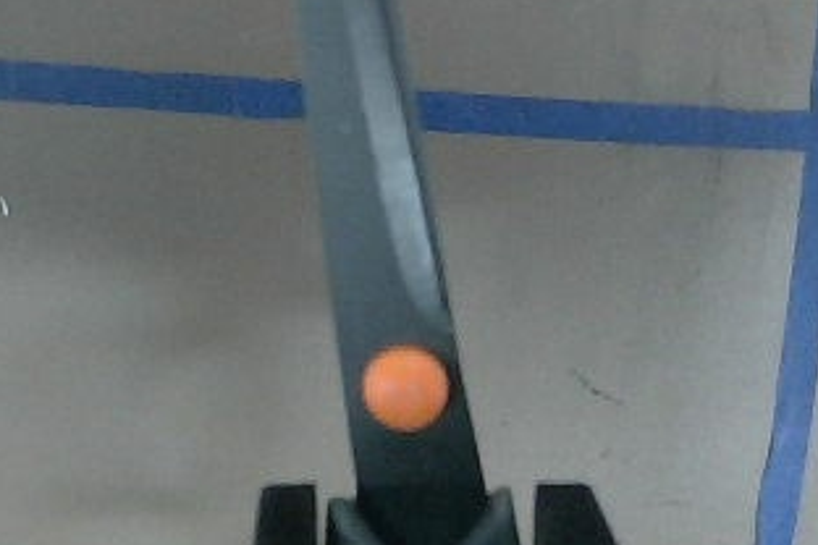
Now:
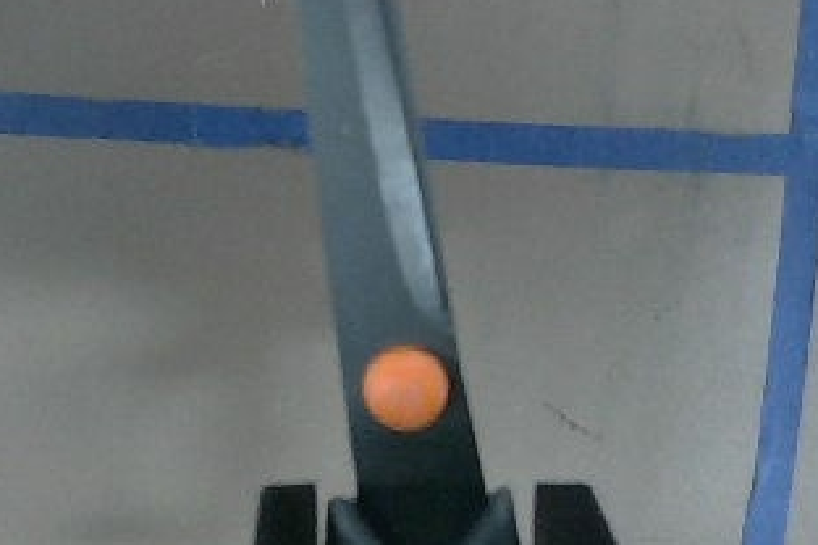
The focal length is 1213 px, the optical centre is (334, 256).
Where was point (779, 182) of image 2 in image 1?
[799, 157]
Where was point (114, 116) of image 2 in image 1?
[158, 88]
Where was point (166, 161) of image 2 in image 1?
[208, 131]
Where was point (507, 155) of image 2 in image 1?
[534, 129]
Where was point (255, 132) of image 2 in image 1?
[293, 104]
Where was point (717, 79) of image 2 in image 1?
[738, 58]
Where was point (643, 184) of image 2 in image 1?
[666, 159]
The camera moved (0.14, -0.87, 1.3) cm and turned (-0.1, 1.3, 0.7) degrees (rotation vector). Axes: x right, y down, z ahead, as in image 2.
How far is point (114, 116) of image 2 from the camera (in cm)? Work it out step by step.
In image 1: (158, 88)
Lens distortion: small
With the camera's turn undone = (158, 88) rotated by (0.1, -1.3, -0.7) degrees = (128, 88)
Parallax in y = 88 − 116 = -28 px
Pixels from centre = 88 − 256 = -168 px
Depth = (focal length × move down − pixels from centre × move ahead) / parallax = (1213 × (-0.87) − (-168) × 1.3) / (-28) = (-1055.31 − (-218.4)) / (-28) = -836.91 / (-28) = 29.9 cm
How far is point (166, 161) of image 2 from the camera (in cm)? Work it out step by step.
In image 1: (208, 131)
Lens distortion: small
With the camera's turn undone = (208, 131) rotated by (0.1, -1.3, -0.7) degrees = (179, 130)
Parallax in y = 130 − 161 = -31 px
Pixels from centre = 130 − 256 = -126 px
Depth = (focal length × move down − pixels from centre × move ahead) / parallax = (1213 × (-0.87) − (-126) × 1.3) / (-31) = (-1055.31 − (-163.8)) / (-31) = -891.51 / (-31) = 28.8 cm
